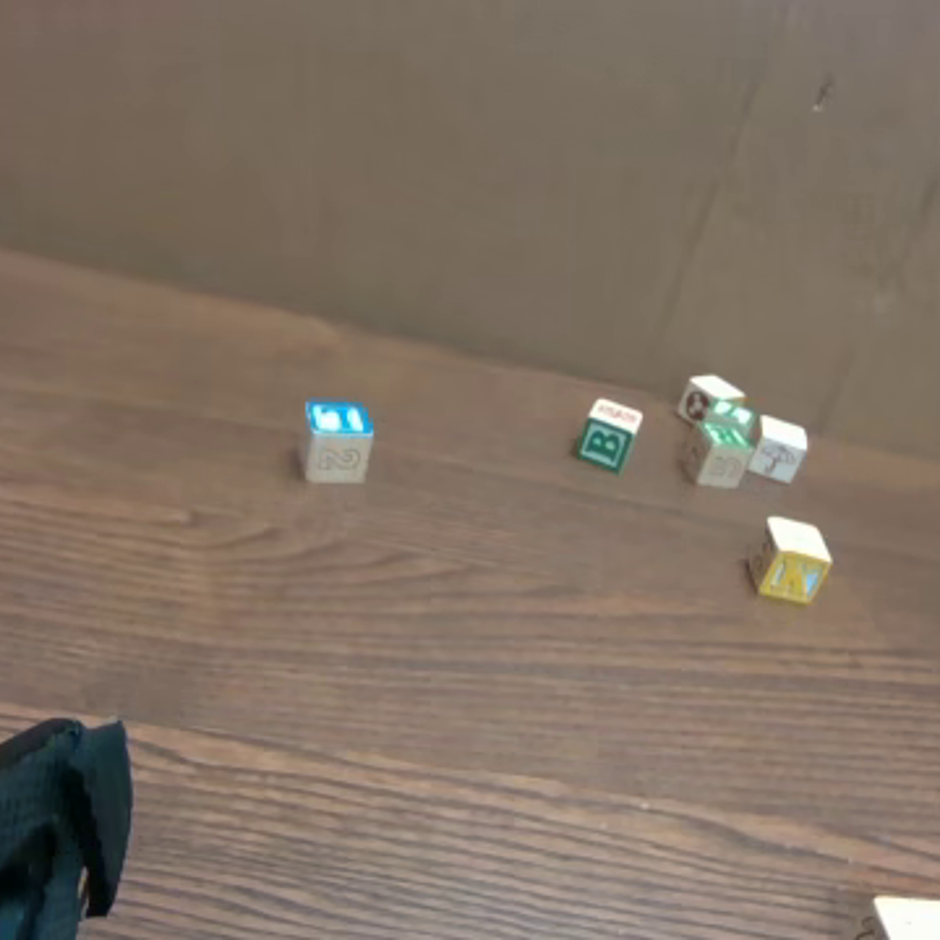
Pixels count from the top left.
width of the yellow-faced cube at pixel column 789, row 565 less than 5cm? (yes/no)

Yes.

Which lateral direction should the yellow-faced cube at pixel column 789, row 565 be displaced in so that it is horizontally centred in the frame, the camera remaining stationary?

Left.

